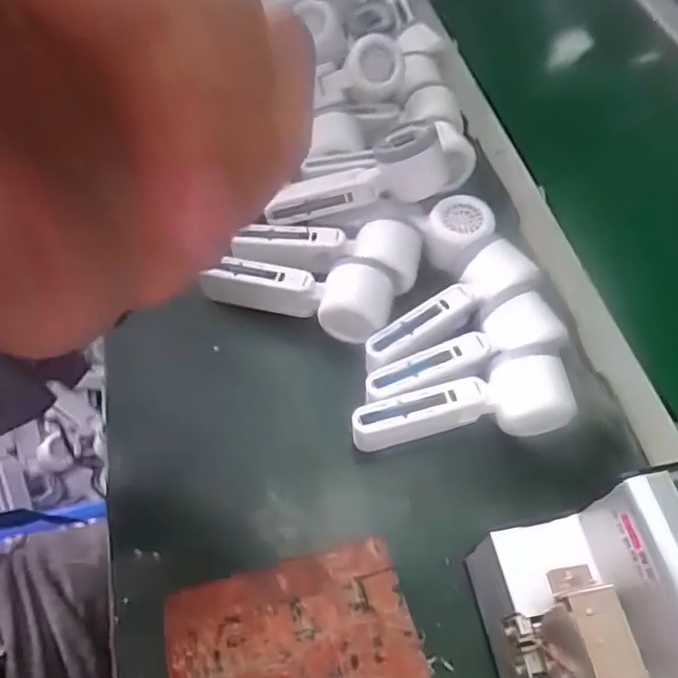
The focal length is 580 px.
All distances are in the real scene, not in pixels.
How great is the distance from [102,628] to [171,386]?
0.744 ft

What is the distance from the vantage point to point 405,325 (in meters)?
0.46

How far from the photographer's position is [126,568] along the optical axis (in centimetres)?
39.3

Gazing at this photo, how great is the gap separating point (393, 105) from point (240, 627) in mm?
486

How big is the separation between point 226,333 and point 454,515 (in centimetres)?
24.9

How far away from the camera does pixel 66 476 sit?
924 mm

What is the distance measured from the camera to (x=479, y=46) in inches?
48.46

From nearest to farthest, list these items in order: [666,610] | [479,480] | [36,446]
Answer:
[666,610] < [479,480] < [36,446]

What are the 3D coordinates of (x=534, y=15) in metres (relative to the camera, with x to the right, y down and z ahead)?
(0.384, -0.634, 1.159)

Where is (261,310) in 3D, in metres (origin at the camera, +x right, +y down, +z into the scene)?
(-0.066, -0.025, 0.501)

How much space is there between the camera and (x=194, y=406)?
1.599ft

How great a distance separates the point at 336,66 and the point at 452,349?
0.30 metres

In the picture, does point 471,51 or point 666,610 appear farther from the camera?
point 471,51

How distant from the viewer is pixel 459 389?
42.9cm

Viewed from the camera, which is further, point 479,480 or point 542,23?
point 542,23

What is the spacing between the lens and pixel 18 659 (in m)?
0.45

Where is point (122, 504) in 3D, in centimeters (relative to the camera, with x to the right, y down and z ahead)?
(-15.5, 11.9, 41.4)

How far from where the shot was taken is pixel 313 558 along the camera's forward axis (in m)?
0.37

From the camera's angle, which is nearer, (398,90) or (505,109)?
(398,90)

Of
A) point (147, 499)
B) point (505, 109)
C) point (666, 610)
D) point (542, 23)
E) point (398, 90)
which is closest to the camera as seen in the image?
point (666, 610)

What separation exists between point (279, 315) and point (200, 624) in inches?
9.83

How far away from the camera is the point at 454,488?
49.7 centimetres

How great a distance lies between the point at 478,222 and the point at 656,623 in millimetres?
321
